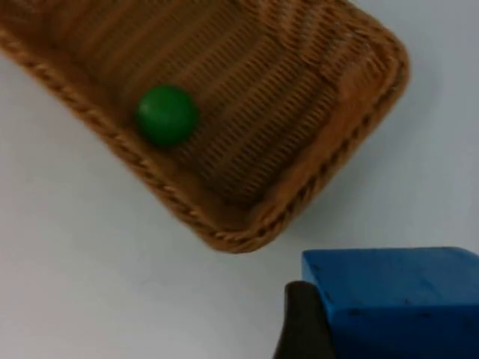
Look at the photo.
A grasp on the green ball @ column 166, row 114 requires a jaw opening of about 4 centimetres.
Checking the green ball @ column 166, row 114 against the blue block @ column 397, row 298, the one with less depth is the blue block.
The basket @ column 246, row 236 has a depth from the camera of 28 centimetres.
